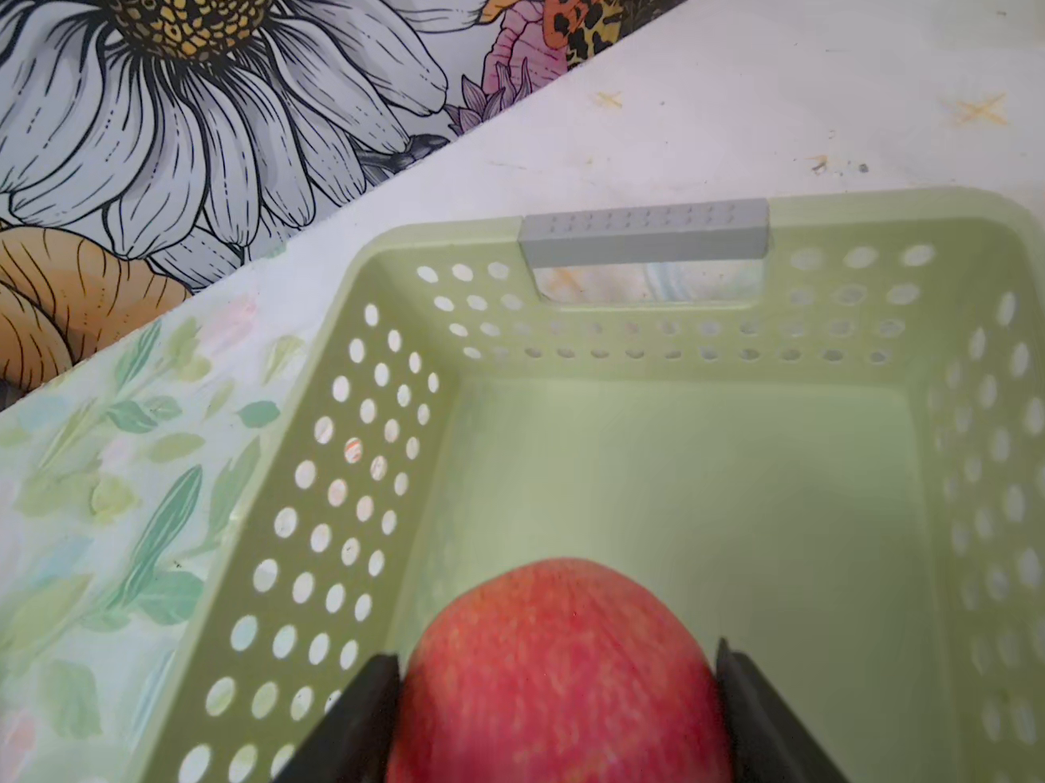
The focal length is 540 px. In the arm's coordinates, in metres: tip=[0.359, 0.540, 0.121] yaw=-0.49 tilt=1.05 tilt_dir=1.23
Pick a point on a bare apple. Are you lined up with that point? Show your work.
Bare apple: at (558, 698)
Spot straight below the gripper: (562, 676)
Gap right in the image ≈ 0.005 m
Gap up in the image ≈ -0.005 m
Image right, in the arm's axes = (cos(yaw), sin(yaw)) = (cos(-0.49), sin(-0.49)) = (0.882, -0.471)
Image up, in the arm's axes = (-sin(yaw), cos(yaw)) = (0.471, 0.882)
Move = gap right × image right + gap up × image up = 0.005 × (0.882, -0.471) + (-0.005) × (0.471, 0.882) = (0.002, -0.007) m
New position = tip + move = (0.359, 0.540) + (0.002, -0.007) = (0.361, 0.533) m
Length of the move = √(0.002² + (-0.007)²) = 0.007 m
Lined up (within 0.02 m)? 0.007 < 0.02, so yes
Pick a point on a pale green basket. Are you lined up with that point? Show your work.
Pale green basket: at (339, 501)
Spot straight below the gripper: (562, 676)
Gap right in the image ≈ -0.096 m
Gap up in the image ≈ 0.057 m
Image right, in the arm's axes = (cos(yaw), sin(yaw)) = (cos(-0.49), sin(-0.49)) = (0.882, -0.471)
Image up, in the arm's axes = (-sin(yaw), cos(yaw)) = (0.471, 0.882)
Move = gap right × image right + gap up × image up = -0.096 × (0.882, -0.471) + 0.057 × (0.471, 0.882) = (-0.058, 0.095) m
New position = tip + move = (0.359, 0.540) + (-0.058, 0.095) = (0.301, 0.635) m
Length of the move = √((-0.058)² + 0.095²) = 0.111 m
Lined up (within 0.02 m)? 0.111 ≥ 0.02, so no
